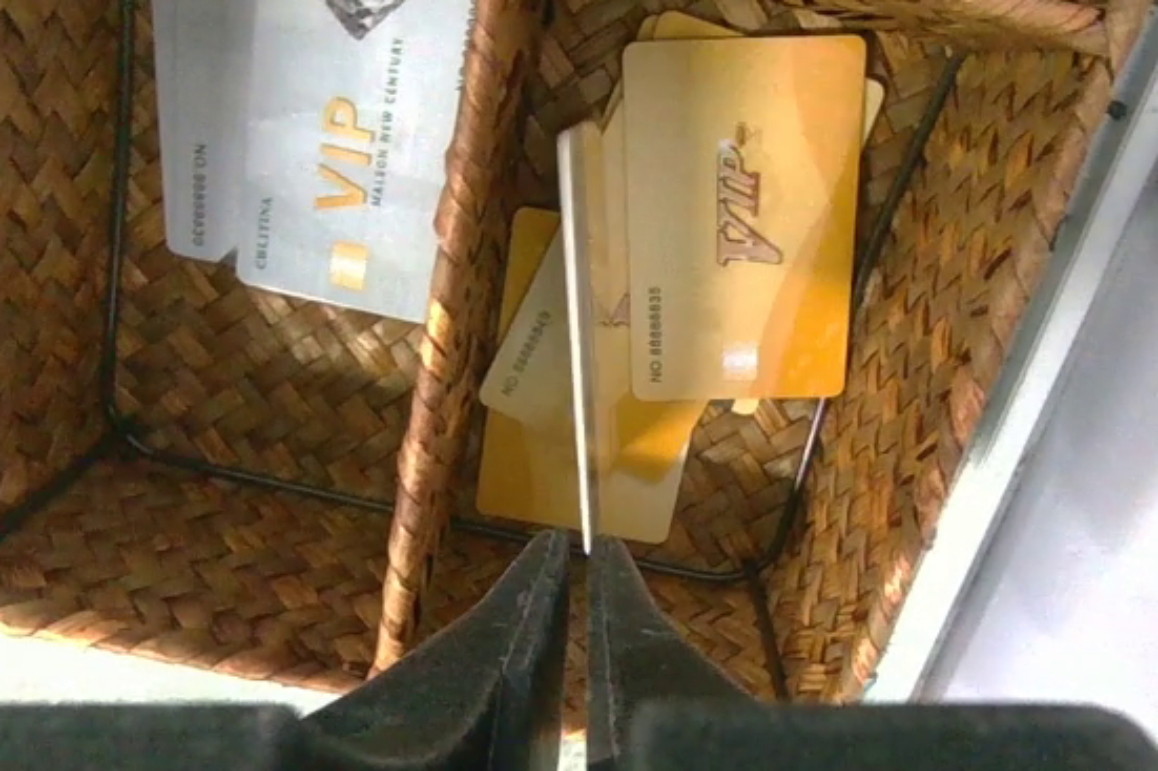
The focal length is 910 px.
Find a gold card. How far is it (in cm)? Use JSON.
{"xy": [740, 114], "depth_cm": 20.8}
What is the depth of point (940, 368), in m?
0.173
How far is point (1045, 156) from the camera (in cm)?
14.9
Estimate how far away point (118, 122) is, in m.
0.215
